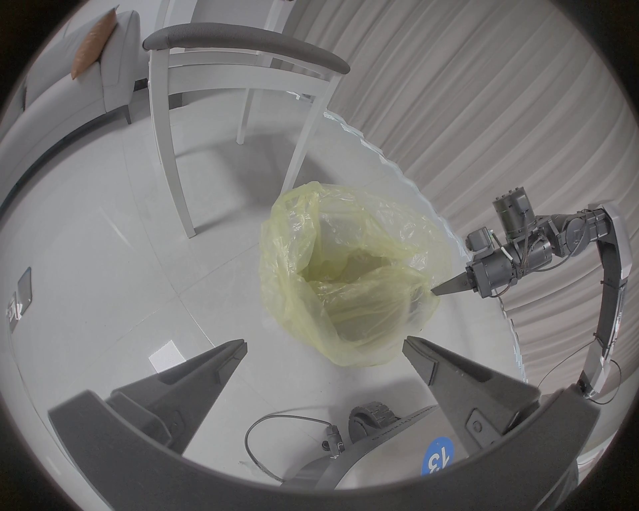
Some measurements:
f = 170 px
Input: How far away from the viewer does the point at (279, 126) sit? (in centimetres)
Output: 83.4 cm
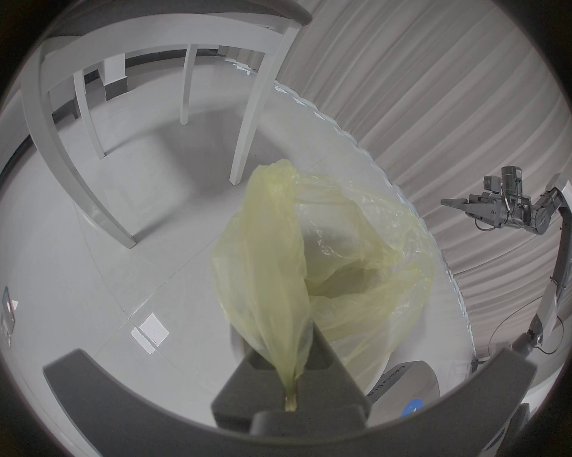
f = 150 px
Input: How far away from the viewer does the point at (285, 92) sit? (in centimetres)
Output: 105.0 cm
